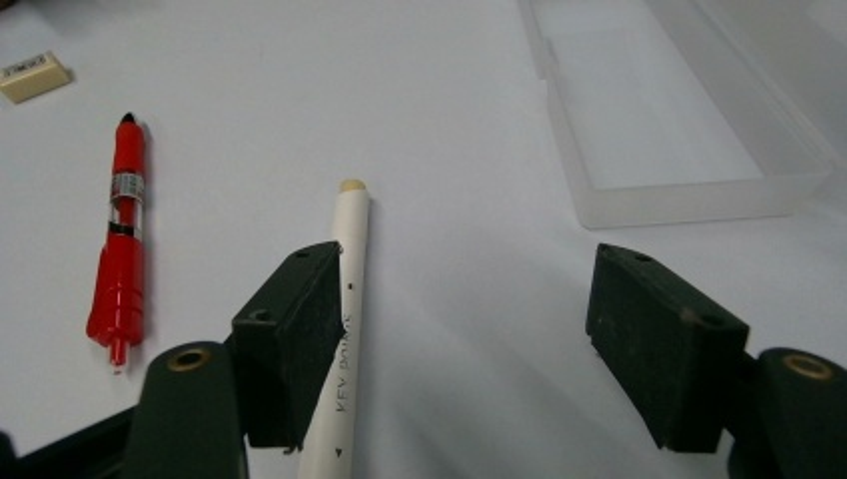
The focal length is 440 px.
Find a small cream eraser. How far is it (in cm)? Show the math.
Pixel: (34, 76)
Edge pixels: (28, 60), (41, 94)
Size in the image = √((41 − 28)² + (94 − 60)²) = 36 px
True size ≈ 2.0 cm
Distance from the camera = focal length × true size / size in the image = 440 × 2.0 / 36 = 24.4 cm
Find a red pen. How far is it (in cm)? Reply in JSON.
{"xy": [122, 244], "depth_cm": 16.1}
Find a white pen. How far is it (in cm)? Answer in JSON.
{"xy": [352, 330], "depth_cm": 12.9}
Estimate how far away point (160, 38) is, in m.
0.290
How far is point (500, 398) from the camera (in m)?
0.119
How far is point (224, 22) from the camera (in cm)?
29.2
